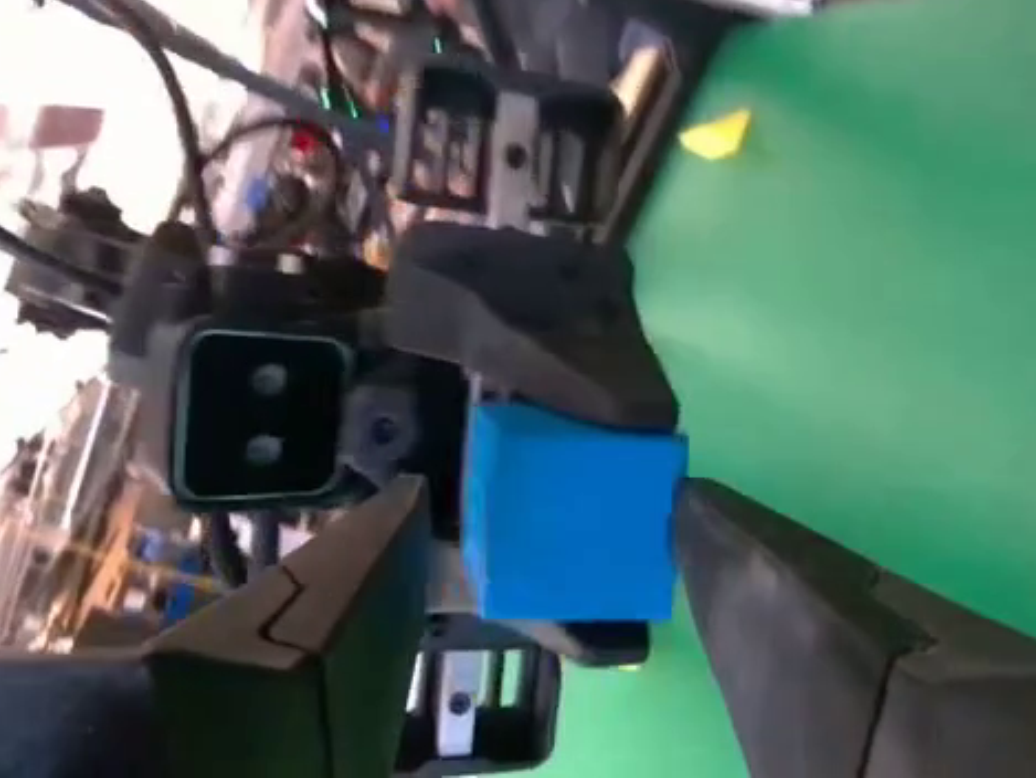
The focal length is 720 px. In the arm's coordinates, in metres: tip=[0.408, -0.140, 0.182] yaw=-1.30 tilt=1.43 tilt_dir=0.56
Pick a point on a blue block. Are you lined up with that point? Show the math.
Blue block: at (571, 480)
Where the gripper would land if it went straight down: (565, 512)
Error right in the image ≈ 0.005 m
Error up in the image ≈ 0.001 m
Image right, in the arm's axes = (cos(yaw), sin(yaw)) = (cos(-1.30), sin(-1.30)) = (0.267, -0.964)
Image up, in the arm's axes = (-sin(yaw), cos(yaw)) = (0.964, 0.267)
Move = error right * image right + error up * image up = 0.005 * (0.267, -0.964) + 0.001 * (0.964, 0.267) = (0.002, -0.005) m
Goal = tip + move = (0.408, -0.140) + (0.002, -0.005) = (0.410, -0.145) m
Length of the move = sqrt(0.002^2 + (-0.005)^2) = 0.005 m
Lined up (within 0.02 m)? 0.005 < 0.02, so yes
